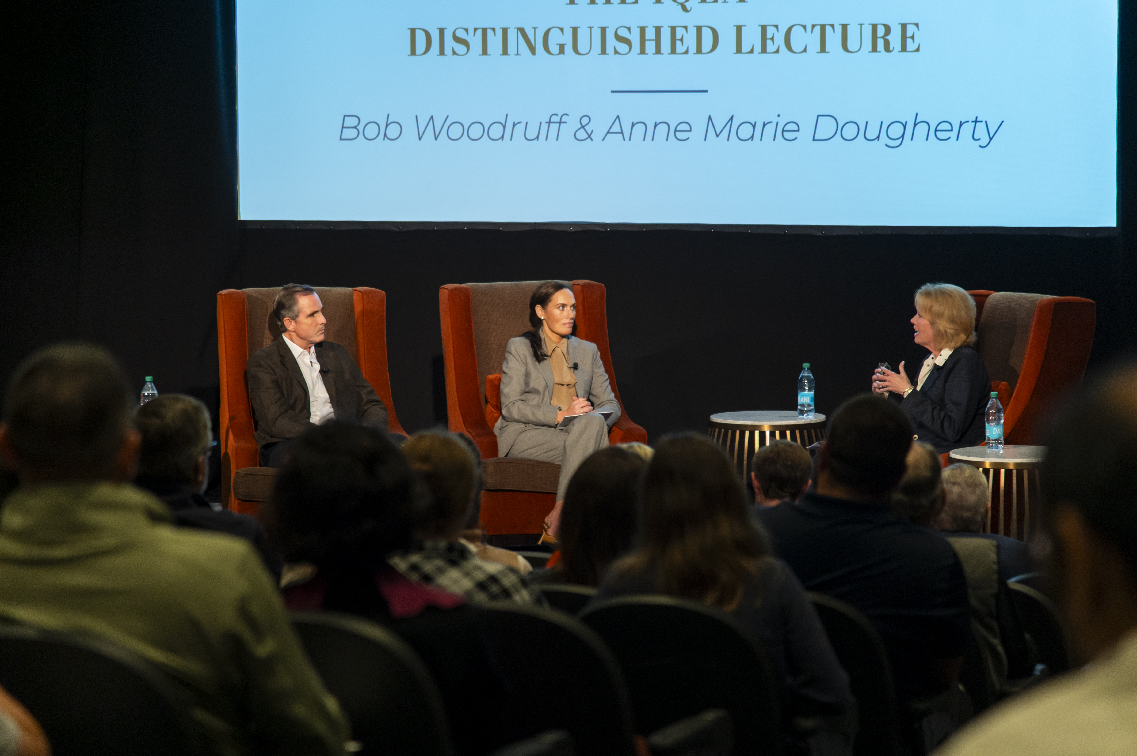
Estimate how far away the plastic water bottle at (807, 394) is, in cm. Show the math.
Opposite edges: (806, 362), (806, 419)
Real size ≈ 25.2 cm
Size in pixels = 419 - 362 = 57 px
Focal length ≈ 2380 px
Depth = focal length · real size / size in pixels = 2380 · 25.2 / 57 = 1052.2 cm
